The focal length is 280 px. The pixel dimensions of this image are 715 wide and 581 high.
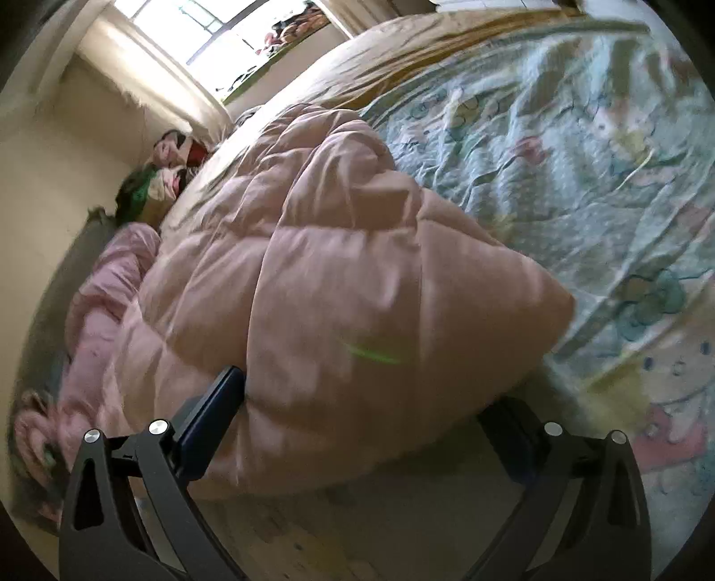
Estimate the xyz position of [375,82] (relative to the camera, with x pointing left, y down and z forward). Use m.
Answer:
(-0.030, -0.337, 0.342)

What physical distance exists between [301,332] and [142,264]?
1208mm

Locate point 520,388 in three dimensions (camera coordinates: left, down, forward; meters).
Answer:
(-0.072, 0.041, 0.100)

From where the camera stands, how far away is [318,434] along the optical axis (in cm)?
8.1

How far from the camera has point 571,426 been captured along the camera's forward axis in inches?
3.02

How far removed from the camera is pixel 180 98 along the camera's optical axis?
4.950 ft

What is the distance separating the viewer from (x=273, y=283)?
101 mm

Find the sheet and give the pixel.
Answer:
[581,157]

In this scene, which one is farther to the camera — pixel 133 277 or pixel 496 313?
pixel 133 277

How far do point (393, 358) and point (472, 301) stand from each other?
27 mm

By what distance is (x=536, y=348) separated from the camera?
0.068 m

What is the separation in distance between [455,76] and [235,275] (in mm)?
312

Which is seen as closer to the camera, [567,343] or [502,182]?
[567,343]

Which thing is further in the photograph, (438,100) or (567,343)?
(438,100)

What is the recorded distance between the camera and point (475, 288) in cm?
7.2

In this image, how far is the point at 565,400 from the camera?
0.084 metres

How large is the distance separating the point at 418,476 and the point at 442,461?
0.014 metres

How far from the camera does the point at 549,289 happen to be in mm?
67
